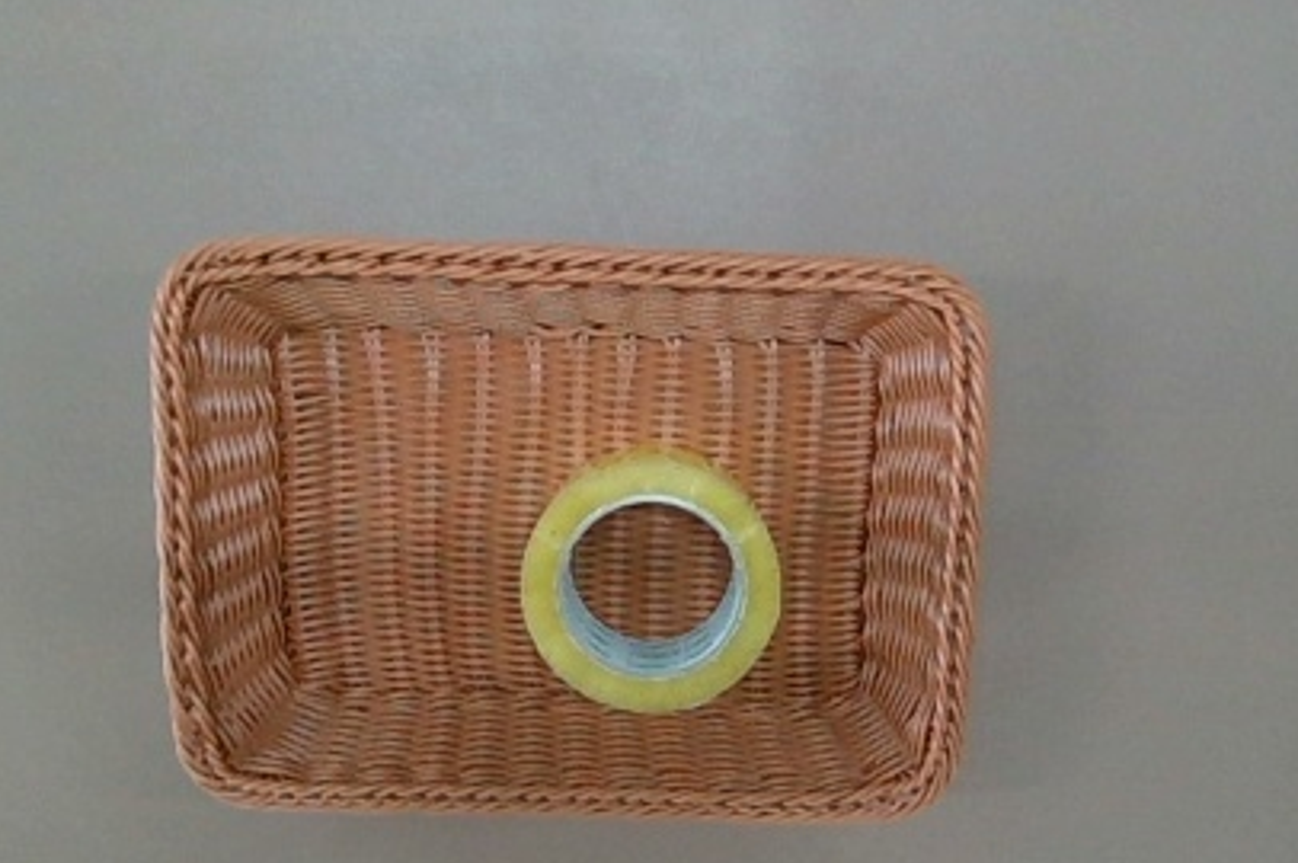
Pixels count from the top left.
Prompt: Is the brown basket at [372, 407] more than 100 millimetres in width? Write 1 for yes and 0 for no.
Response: 1

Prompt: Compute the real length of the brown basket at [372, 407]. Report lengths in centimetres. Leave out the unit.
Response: 34.1

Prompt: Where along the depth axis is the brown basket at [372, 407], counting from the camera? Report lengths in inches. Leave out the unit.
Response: 22.2

